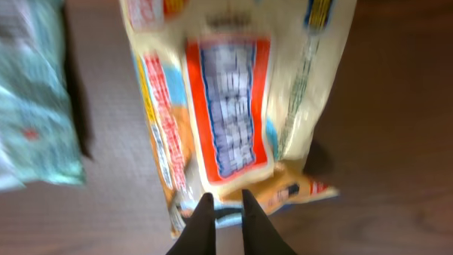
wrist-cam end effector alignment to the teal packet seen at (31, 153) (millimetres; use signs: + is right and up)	[-101, 3]
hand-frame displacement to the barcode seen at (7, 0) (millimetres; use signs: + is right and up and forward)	[-100, 76, 54]
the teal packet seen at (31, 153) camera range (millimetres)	129
